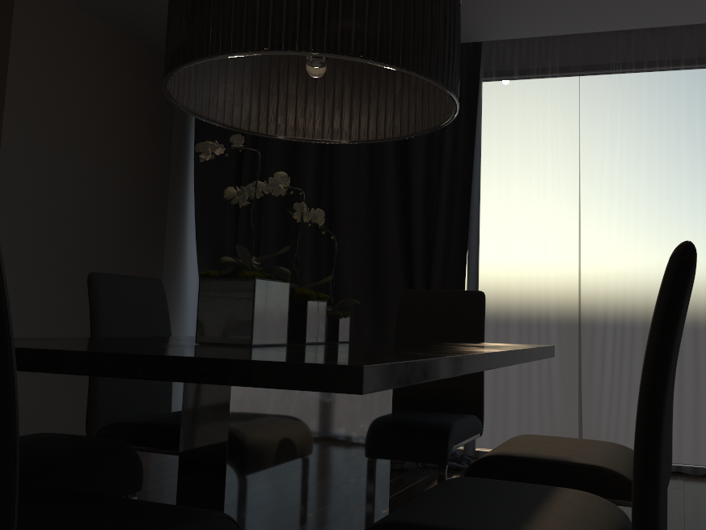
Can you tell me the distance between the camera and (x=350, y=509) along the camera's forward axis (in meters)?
2.02

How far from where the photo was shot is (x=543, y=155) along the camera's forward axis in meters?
4.37

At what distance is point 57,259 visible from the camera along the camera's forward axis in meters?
3.92

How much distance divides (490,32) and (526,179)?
950 millimetres

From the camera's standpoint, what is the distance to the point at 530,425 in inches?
169

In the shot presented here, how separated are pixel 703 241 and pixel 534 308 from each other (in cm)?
108

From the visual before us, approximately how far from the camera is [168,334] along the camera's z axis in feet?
9.10

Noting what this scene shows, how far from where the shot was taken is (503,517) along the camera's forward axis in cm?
124

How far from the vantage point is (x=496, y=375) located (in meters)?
4.43

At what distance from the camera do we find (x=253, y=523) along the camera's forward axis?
158 centimetres

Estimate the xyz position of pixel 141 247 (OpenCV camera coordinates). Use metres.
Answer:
(-1.31, -0.11, 4.56)

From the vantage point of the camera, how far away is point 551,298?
4.30 m

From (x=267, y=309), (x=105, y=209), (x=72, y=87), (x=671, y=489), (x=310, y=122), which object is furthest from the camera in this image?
(x=105, y=209)

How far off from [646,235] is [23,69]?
3513 mm

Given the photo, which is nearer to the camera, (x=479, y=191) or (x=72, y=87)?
(x=72, y=87)

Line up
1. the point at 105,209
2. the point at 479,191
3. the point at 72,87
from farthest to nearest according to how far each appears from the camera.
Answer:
the point at 479,191 → the point at 105,209 → the point at 72,87

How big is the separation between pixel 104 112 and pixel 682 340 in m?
3.63

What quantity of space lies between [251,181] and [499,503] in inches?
150

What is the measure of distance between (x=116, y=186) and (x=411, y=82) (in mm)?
3001

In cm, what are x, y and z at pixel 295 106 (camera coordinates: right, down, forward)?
(-16, -45, 202)

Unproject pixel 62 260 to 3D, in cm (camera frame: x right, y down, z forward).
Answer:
(-154, -2, 395)

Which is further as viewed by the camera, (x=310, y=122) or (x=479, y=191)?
(x=479, y=191)

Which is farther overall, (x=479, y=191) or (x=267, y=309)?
(x=479, y=191)
